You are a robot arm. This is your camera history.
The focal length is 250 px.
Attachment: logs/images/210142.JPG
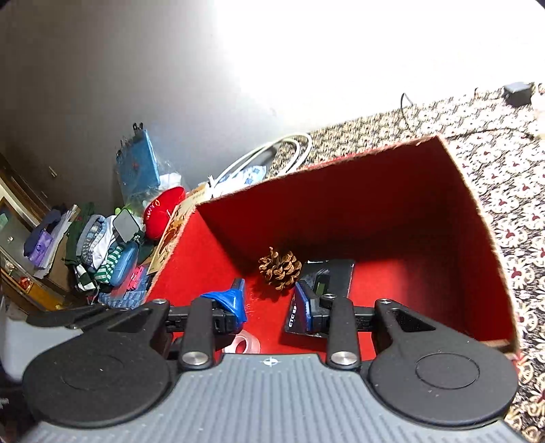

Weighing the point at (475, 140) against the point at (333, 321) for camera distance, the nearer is the point at (333, 321).
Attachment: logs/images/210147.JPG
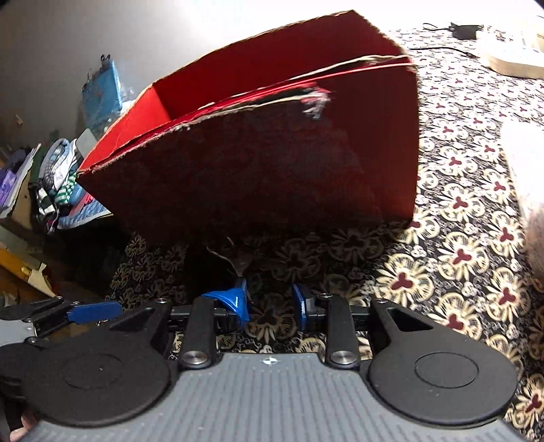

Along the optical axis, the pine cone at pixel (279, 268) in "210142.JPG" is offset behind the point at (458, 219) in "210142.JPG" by 0.114 m.
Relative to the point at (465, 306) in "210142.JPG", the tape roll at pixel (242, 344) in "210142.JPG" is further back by 0.109 m.
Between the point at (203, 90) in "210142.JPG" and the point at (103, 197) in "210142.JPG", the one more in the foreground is the point at (203, 90) in "210142.JPG".
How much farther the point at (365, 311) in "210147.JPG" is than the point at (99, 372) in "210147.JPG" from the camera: 0.046 m.
